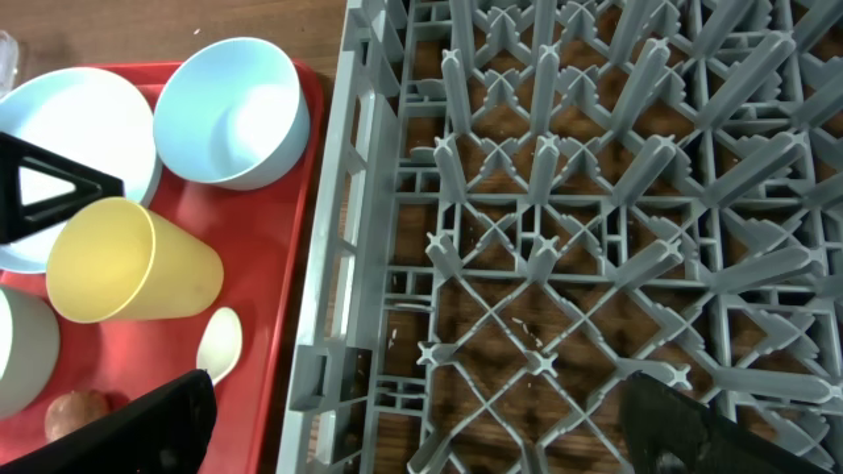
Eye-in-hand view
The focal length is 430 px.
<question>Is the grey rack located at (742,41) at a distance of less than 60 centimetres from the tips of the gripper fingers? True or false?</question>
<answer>True</answer>
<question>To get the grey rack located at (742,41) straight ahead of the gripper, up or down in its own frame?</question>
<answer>Up</answer>
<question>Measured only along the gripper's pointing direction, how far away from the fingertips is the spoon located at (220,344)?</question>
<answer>Roughly 17.9 centimetres</answer>
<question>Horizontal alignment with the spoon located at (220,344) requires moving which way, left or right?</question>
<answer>Left</answer>
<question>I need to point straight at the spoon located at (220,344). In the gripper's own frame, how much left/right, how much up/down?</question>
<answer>Left 14.6 centimetres; down 13.2 centimetres</answer>
